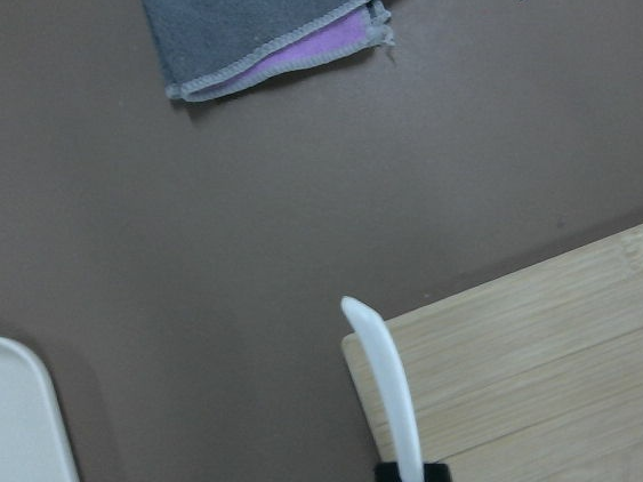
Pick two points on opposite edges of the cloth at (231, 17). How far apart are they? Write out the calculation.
Actual size: about 12.6 cm
Endpoints: (147, 17), (387, 17)
Size in pixels = 387 - 147 = 240 px
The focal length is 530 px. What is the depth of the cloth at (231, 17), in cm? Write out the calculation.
Depth = focal length * actual size / size in pixels = 530 * 12.6 / 240 = 27.8 cm
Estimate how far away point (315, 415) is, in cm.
25.4
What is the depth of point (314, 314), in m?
0.261
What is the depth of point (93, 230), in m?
0.274
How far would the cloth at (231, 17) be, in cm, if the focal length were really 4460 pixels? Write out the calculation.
Depth = focal length * actual size / size in pixels = 4460 * 12.6 / 240 = 234.2 cm
